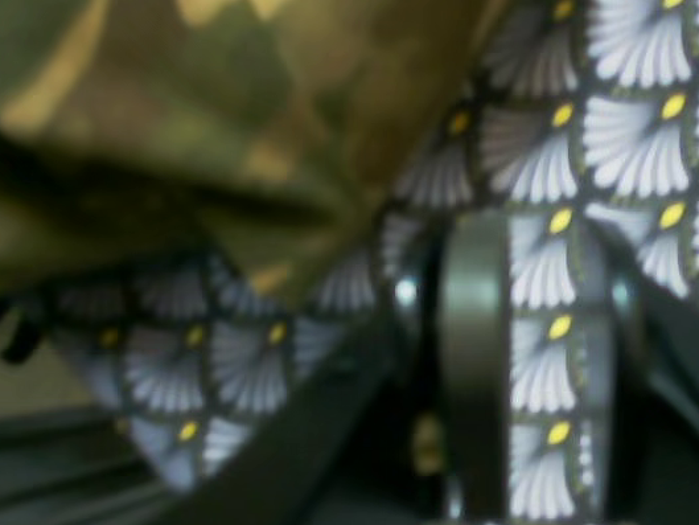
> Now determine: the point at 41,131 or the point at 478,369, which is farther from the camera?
point at 41,131
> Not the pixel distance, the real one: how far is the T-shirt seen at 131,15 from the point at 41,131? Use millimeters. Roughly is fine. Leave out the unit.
32
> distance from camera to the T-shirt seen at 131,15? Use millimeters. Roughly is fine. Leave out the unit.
173
